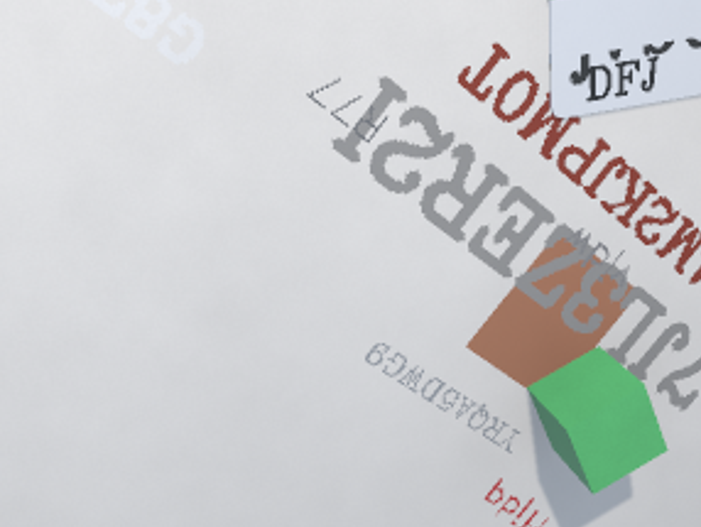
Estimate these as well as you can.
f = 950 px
how far away is the cube @ (x=599, y=417) from the camera in this shot
(Unit: centimetres) Round it. Return JSON.
=> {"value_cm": 25}
The spot at (x=275, y=327): less than 50 cm from camera? Return JSON.
=> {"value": true}
what is distance of the spot at (x=562, y=6) to the camera
(Unit: centimetres) Round it. Return JSON.
=> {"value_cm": 24}
